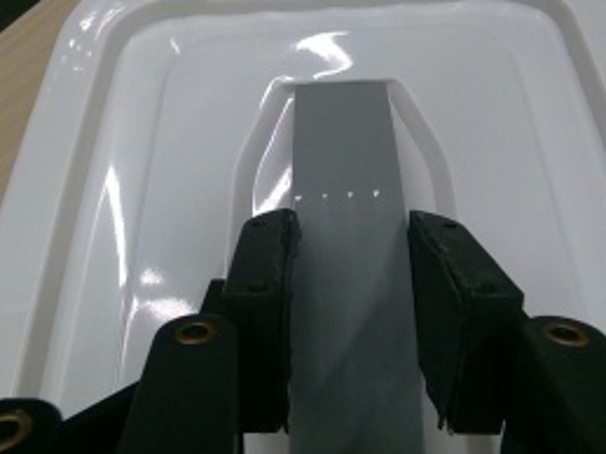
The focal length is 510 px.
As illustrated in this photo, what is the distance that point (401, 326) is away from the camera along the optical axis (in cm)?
9.1

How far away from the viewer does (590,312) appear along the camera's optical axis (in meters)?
0.11

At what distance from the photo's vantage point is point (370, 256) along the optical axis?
0.10 m

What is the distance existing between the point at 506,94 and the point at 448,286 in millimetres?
92

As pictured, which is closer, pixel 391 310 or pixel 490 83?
pixel 391 310

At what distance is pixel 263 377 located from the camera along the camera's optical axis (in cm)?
7.7

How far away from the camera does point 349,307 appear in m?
0.09

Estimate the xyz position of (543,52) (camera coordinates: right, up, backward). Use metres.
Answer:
(0.074, 0.054, -0.155)

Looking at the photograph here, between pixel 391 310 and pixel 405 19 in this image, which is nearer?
pixel 391 310

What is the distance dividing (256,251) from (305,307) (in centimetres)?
1.5

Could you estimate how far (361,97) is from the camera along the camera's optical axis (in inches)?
4.87

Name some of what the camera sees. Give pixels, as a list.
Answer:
- white lid [101, 239]

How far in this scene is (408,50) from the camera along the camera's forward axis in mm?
159

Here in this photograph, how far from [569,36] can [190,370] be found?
15.2cm

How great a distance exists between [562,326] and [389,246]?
0.04 metres

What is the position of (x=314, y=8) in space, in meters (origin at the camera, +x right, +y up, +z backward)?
(0.004, 0.072, -0.167)

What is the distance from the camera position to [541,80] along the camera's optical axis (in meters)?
0.15

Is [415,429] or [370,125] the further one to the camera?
[370,125]
